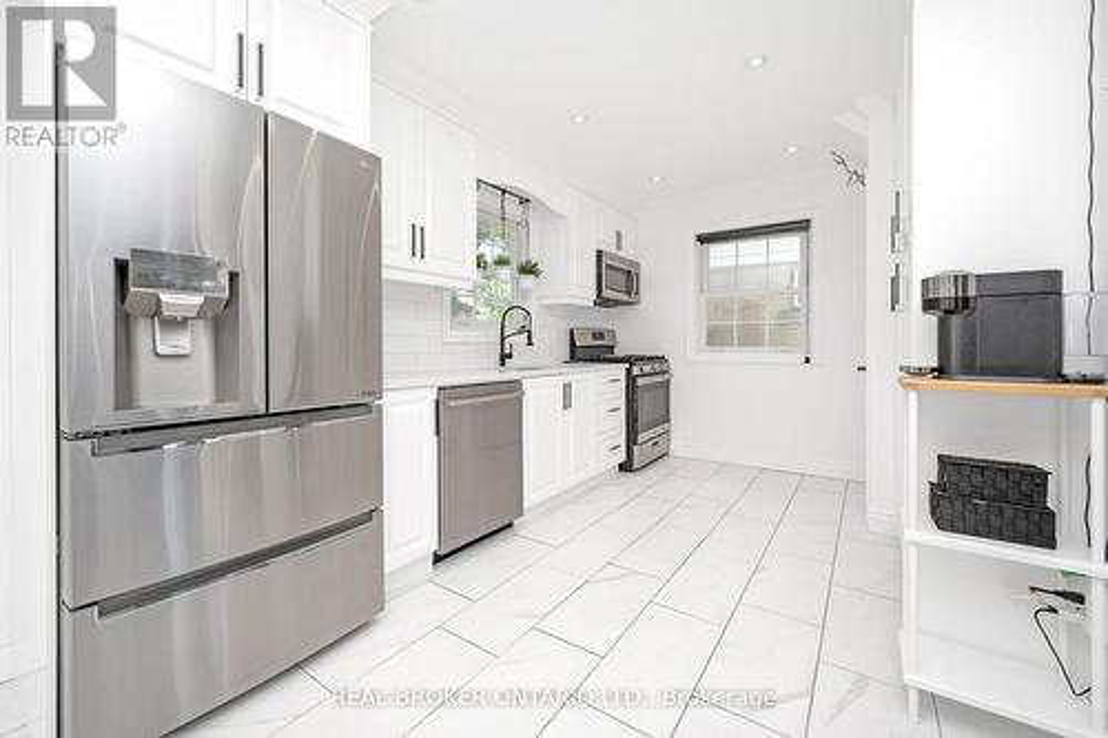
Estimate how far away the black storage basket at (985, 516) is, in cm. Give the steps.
Edges: (928, 505), (1056, 532)
Physical size ≈ 35.9 cm
Size in pixels = √((1056 - 928)² + (532 - 505)²) = 131 px
Focal length ≈ 460 px
Distance = focal length · physical size / size in pixels = 460 · 35.9 / 131 = 126.1 cm
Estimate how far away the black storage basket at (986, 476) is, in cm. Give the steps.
Edges: (936, 474), (1048, 487)
Physical size ≈ 31.5 cm
Size in pixels = √((1048 - 936)² + (487 - 474)²) = 113 px
Distance = focal length · physical size / size in pixels = 460 · 31.5 / 113 = 128.2 cm
